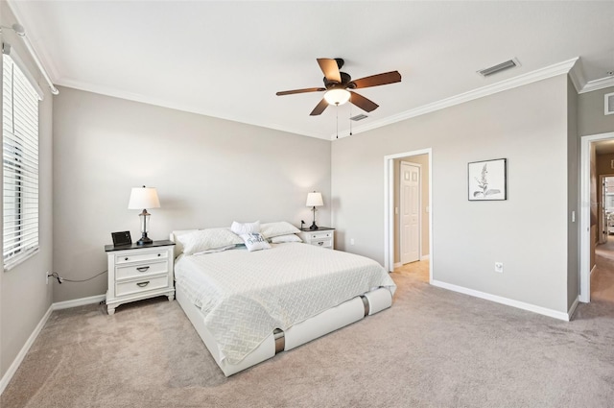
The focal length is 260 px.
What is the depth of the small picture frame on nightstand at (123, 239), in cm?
316.8
